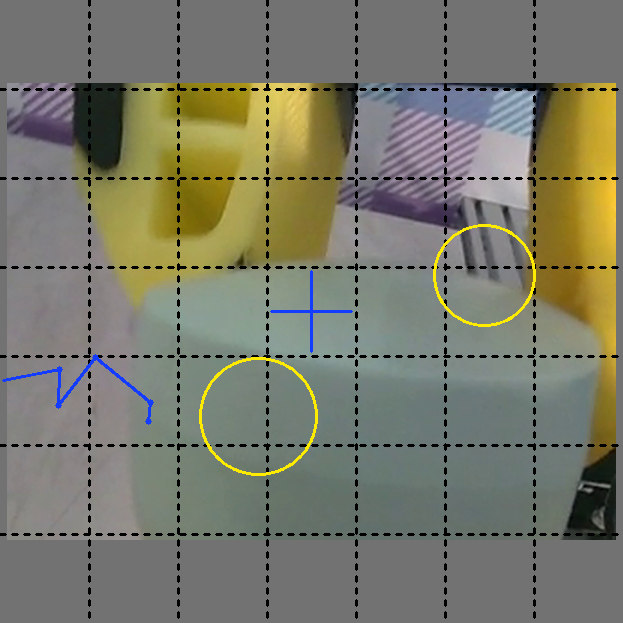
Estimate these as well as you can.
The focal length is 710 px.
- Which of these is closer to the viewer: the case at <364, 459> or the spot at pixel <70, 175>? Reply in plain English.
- The case at <364, 459> is closer.
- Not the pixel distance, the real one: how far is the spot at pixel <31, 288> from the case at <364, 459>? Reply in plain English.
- I'd say 47.8 centimetres.
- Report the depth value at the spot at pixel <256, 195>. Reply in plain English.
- Its depth is about 8.3 centimetres.
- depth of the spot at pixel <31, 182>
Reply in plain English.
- About 59.0 centimetres from the camera.
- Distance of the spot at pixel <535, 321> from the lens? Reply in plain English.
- Close to 6.2 centimetres.
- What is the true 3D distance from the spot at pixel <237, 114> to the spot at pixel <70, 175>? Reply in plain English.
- ~55.8 centimetres
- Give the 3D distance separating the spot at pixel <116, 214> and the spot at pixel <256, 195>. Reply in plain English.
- Around 1.8 centimetres.
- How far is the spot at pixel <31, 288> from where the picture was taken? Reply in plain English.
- 48.3 centimetres, roughly.
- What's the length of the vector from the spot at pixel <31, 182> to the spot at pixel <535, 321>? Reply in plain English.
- ~59.1 centimetres
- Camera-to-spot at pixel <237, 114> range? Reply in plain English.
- Roughly 9.2 centimetres from the viewpoint.
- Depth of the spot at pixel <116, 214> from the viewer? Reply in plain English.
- It's roughly 8.7 centimetres from the lens.
